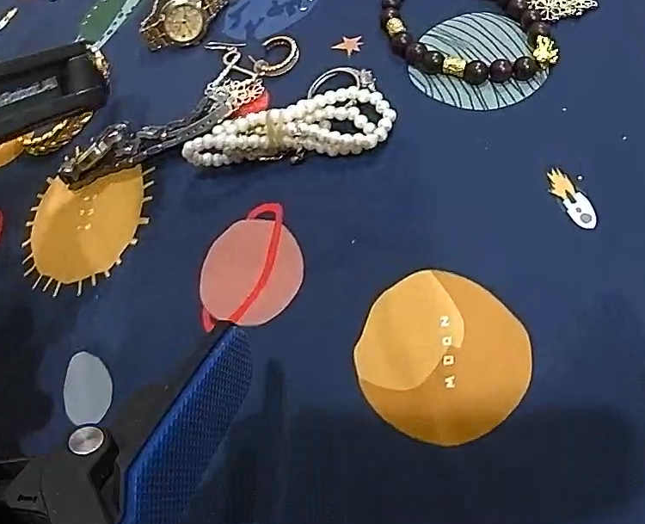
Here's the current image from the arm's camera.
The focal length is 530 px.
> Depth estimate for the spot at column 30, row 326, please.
7.4 inches
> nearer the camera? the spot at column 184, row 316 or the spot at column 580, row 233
the spot at column 580, row 233
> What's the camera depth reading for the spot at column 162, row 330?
6.6 inches
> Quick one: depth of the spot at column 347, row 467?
5.3 inches
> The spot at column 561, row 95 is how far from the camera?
6.1 inches
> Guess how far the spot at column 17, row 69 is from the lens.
5.2 inches
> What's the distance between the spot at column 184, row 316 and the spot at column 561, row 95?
5.6 inches
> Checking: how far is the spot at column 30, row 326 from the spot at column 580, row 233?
7.8 inches
